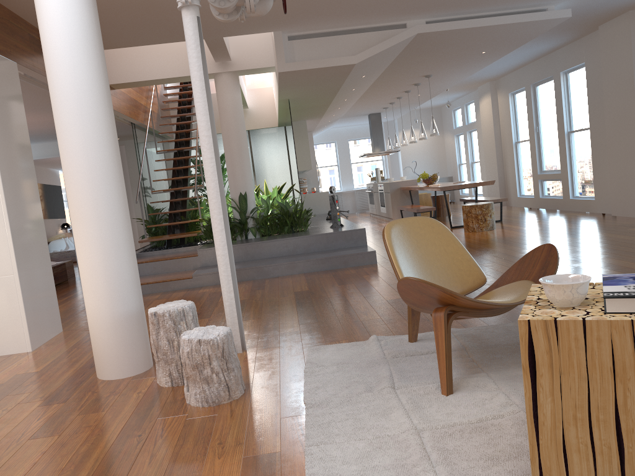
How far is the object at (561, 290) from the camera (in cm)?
172.6
